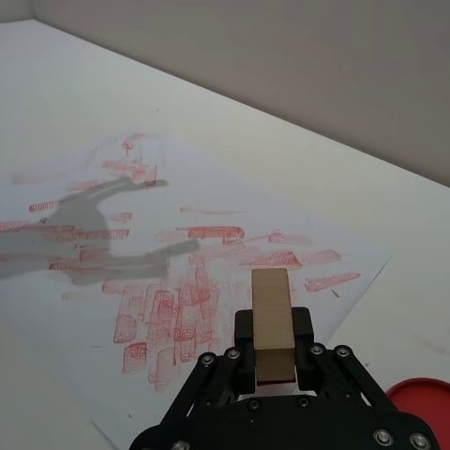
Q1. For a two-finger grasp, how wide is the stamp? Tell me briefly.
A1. Around 1.7 cm across.

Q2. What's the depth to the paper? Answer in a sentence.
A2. It's 24.7 cm away.

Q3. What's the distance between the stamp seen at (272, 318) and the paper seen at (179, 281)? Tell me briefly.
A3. Around 10.7 cm, point to point.

